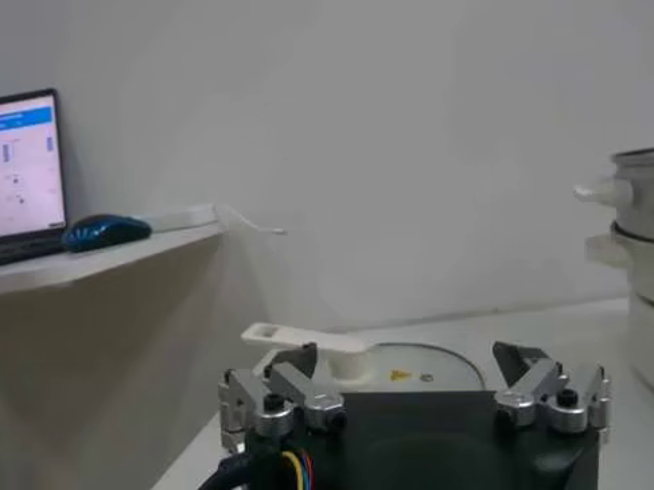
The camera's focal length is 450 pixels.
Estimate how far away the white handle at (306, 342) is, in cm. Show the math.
Real size ≈ 13.7 cm
Edges: (260, 323), (368, 367)
Apparent size = √((368 − 260)² + (367 − 323)²) = 117 px
Depth = focal length × real size / apparent size = 450 × 13.7 / 117 = 52.7 cm
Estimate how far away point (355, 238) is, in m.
0.712
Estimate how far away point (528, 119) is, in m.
0.663
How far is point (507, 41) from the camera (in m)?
0.647
